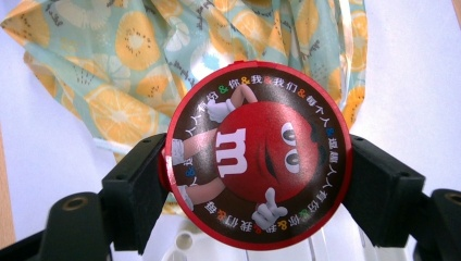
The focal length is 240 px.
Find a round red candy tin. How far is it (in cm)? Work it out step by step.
Location: (258, 148)
Edge pixels: (165, 156), (350, 156)
Size in pixels = 350 - 165 = 185 px
Actual size ~ 6.4 cm
Distance from the camera = focal length * actual size / size in pixels = 240 * 6.4 / 185 = 8.3 cm
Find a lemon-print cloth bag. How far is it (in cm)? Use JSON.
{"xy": [121, 53], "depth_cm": 20.6}
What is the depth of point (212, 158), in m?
0.082
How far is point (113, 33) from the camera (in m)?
0.205
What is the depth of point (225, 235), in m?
0.080
